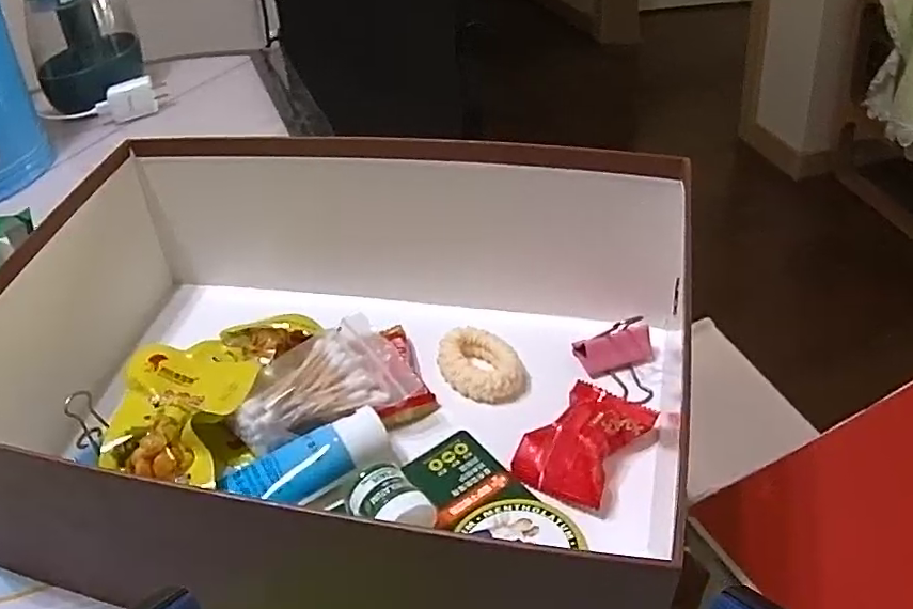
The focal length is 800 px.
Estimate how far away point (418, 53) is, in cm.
111.4
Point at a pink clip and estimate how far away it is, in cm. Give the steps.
Pixel: (616, 346)
Edge pixels: (578, 361), (651, 338)
Size in pixels = √((651 − 578)² + (361 − 338)²) = 77 px
True size ≈ 4.5 cm
Distance from the camera = focal length × true size / size in pixels = 800 × 4.5 / 77 = 46.8 cm
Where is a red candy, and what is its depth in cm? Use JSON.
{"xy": [584, 448], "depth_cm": 38.3}
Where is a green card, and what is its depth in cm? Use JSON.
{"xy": [472, 474], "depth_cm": 40.4}
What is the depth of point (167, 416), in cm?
40.0
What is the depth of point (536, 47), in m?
2.69
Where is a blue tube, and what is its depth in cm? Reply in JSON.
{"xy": [301, 464], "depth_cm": 38.8}
